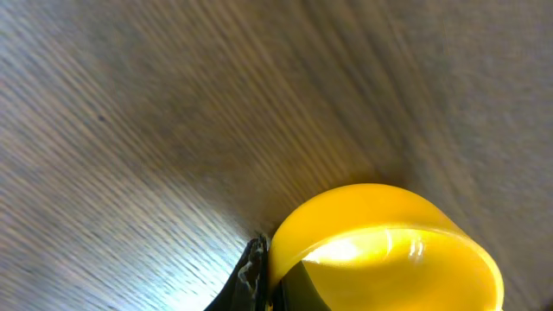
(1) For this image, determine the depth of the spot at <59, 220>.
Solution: 8.6 cm
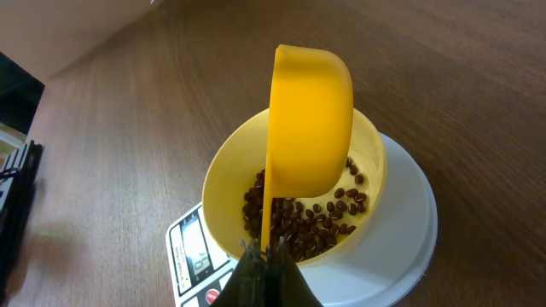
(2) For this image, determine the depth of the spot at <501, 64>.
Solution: 25.2 cm
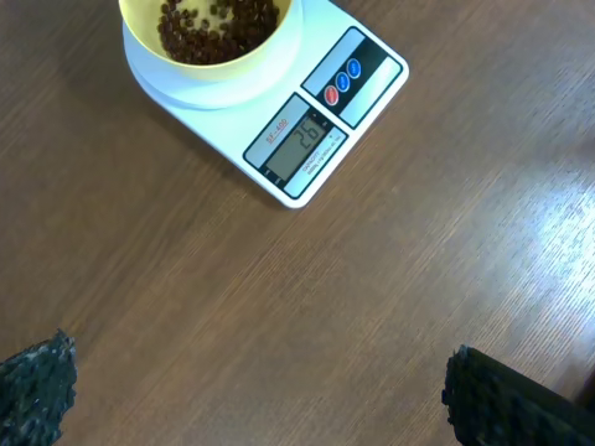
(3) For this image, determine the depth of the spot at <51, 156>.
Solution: 33.0 cm
